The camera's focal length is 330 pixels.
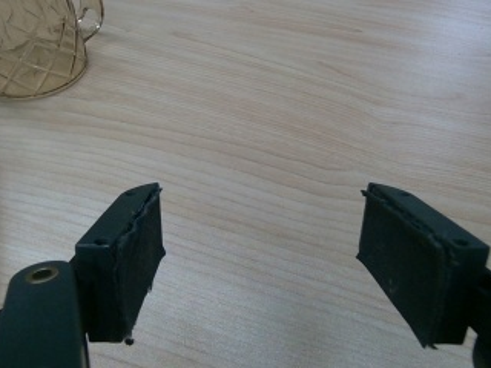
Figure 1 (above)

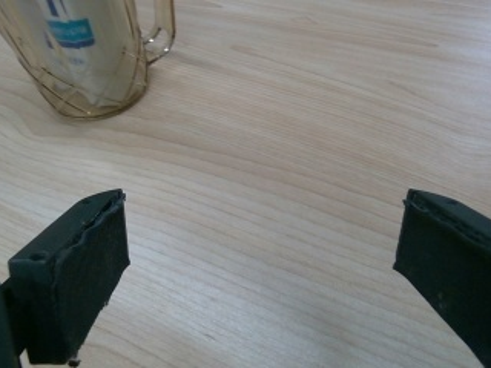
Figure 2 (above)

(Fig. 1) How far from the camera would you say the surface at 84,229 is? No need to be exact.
The surface at 84,229 sits 0.16 meters from the camera.
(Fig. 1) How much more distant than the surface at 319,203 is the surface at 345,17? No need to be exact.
The difference in camera distance, the surface at 345,17 minus the surface at 319,203, is 0.12 meters.
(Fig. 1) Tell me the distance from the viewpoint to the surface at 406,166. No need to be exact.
By my estimate, the surface at 406,166 is 0.19 meters from the camera.
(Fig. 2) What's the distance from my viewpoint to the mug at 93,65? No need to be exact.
The camera depth at the mug at 93,65 is 0.19 meters.
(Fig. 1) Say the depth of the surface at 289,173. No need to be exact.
The camera is separated from the surface at 289,173 by 0.18 meters.
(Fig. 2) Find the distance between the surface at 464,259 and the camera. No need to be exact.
The surface at 464,259 is at a depth of 0.07 meters.
